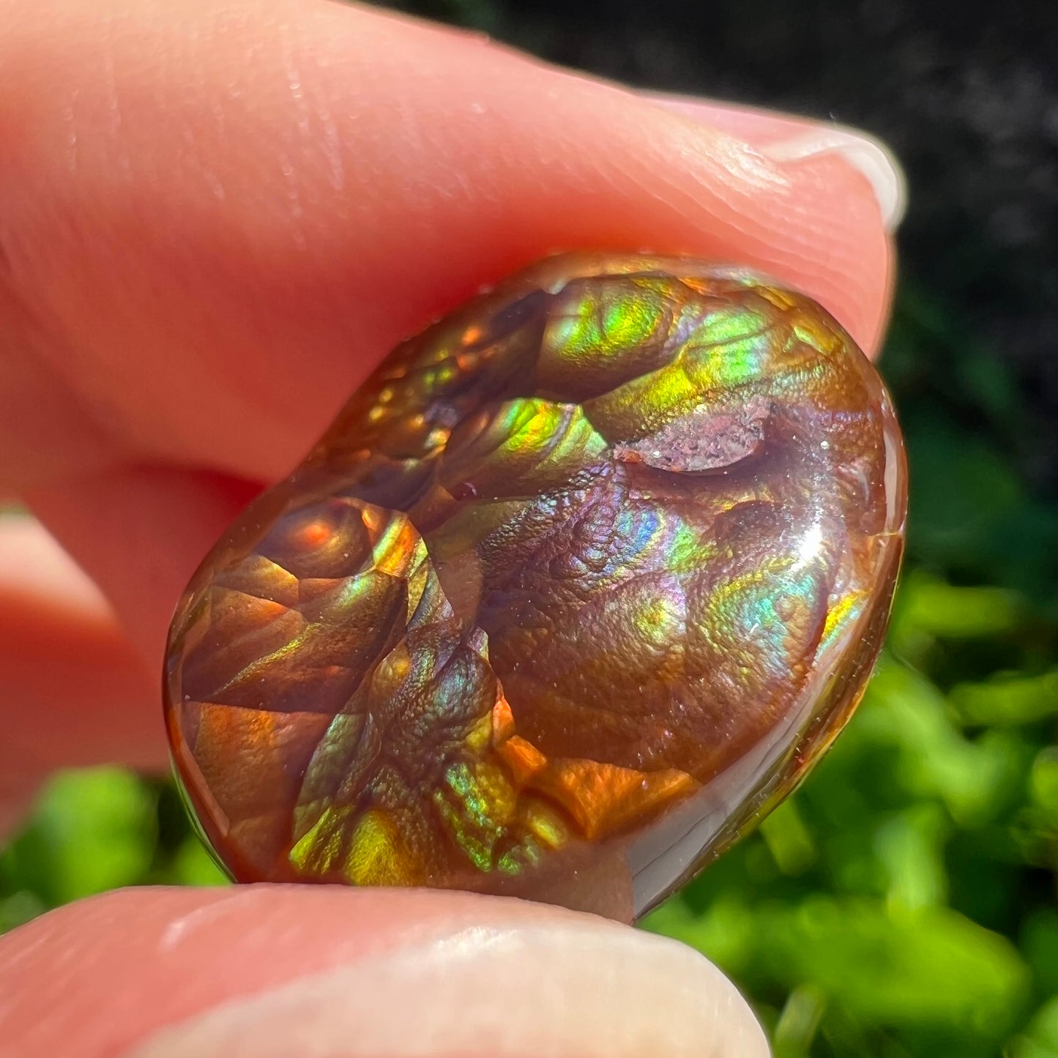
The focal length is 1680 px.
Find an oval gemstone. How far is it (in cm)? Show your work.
Location: (547, 592)
Opposite edges: (203, 825), (875, 375)
Apparent size = √((875 − 203)² + (825 − 375)²) = 809 px
Actual size ≈ 2.4 cm
Distance = focal length × actual size ÷ apparent size = 1680 × 2.4 ÷ 809 = 5.0 cm
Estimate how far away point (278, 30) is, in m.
0.061
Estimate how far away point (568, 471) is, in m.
0.051
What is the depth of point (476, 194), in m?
0.059
